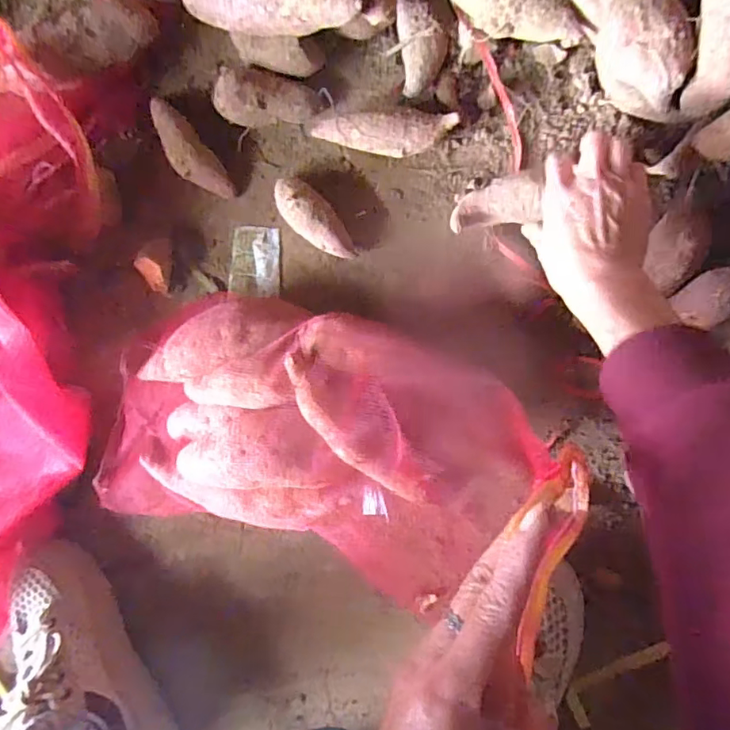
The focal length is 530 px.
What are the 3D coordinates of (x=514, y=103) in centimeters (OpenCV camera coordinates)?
(13.2, -23.2, 46.4)

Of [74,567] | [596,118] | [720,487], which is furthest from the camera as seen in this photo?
[74,567]

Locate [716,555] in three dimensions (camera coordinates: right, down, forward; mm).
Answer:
(140, 75, 215)

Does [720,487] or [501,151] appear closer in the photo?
[720,487]

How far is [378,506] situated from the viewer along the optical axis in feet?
1.575

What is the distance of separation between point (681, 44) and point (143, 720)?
69.5 centimetres

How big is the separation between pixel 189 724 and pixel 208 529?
180mm

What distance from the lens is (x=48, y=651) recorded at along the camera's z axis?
0.451m

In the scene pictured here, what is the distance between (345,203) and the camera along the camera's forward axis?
1.580 feet

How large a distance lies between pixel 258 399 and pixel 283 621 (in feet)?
0.764

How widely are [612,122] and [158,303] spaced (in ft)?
1.452

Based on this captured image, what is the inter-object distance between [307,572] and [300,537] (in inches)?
1.27

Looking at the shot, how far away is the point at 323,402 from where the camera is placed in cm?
38.2

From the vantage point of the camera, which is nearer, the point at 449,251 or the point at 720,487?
the point at 720,487

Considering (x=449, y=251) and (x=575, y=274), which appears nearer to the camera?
(x=575, y=274)

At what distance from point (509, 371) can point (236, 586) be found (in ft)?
1.067

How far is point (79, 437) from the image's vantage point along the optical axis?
1.628 ft

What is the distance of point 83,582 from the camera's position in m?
0.496

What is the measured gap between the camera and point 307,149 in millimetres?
494

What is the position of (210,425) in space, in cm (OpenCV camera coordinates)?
(-13.2, 5.1, 45.1)

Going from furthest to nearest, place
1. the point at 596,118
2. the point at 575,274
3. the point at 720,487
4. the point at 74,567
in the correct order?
1. the point at 74,567
2. the point at 596,118
3. the point at 575,274
4. the point at 720,487

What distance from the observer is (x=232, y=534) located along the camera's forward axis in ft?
1.678

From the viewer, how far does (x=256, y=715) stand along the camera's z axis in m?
0.503
